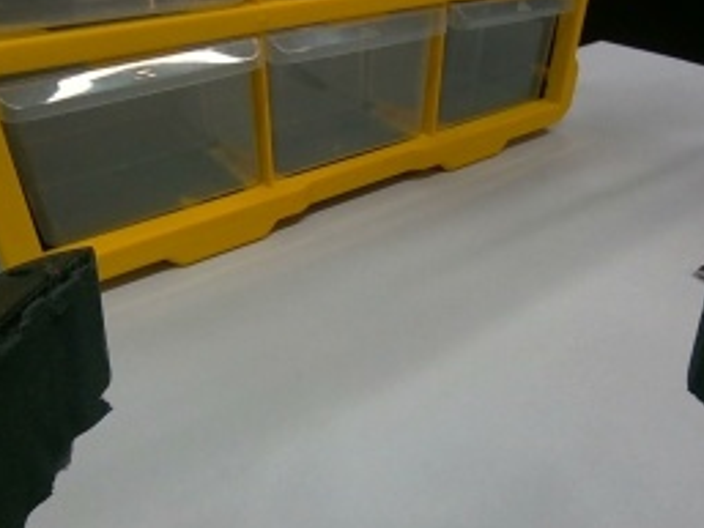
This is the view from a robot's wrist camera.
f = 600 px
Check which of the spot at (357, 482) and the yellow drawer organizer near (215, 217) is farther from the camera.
The yellow drawer organizer near (215, 217) is deeper.

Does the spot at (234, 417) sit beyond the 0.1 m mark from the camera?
yes

